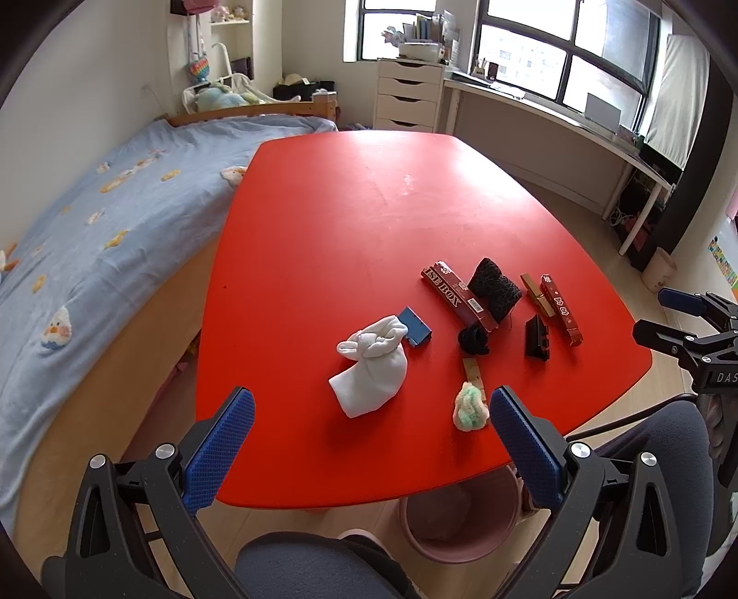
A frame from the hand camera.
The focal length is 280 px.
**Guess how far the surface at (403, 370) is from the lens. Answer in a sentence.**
I'd estimate 7.9 inches.

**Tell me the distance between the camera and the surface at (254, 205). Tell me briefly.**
Somewhere near 14.6 inches.

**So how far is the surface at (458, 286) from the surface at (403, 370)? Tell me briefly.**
4.3 inches

